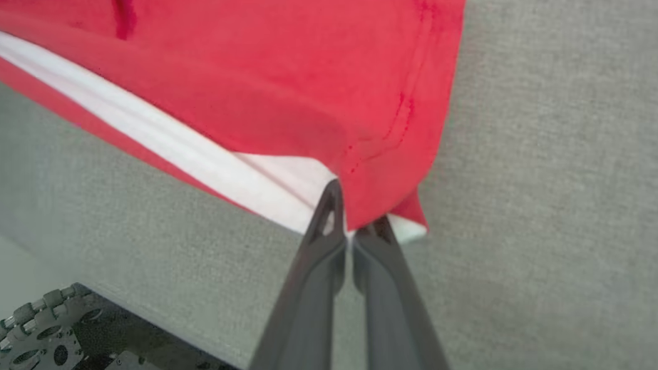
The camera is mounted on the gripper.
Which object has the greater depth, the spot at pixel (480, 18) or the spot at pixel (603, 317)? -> the spot at pixel (480, 18)
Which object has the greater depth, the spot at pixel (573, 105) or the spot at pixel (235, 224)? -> the spot at pixel (235, 224)
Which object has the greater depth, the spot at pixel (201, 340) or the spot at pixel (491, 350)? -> the spot at pixel (201, 340)
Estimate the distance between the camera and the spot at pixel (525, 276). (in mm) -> 137 mm
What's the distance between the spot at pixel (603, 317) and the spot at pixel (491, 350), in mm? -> 44 mm
